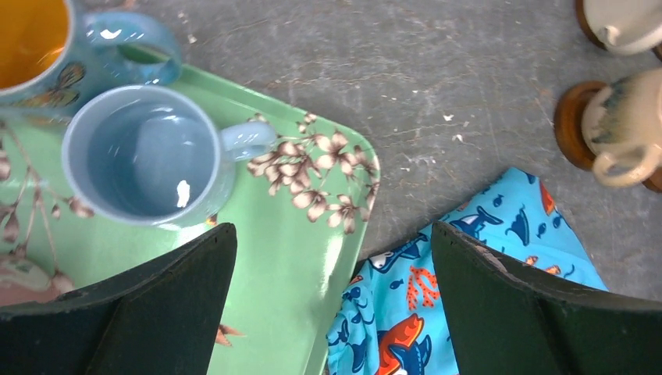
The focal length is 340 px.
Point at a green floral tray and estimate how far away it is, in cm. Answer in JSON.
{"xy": [297, 208], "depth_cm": 31.6}
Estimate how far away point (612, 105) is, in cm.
34.2
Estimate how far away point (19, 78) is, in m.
0.24
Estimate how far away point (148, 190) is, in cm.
28.6
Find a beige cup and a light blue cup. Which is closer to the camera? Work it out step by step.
Beige cup: at (621, 120), depth ≈ 33.3 cm
Light blue cup: at (150, 158), depth ≈ 28.5 cm
Compare the depths: 28.5 < 33.3
Closer to the camera: light blue cup
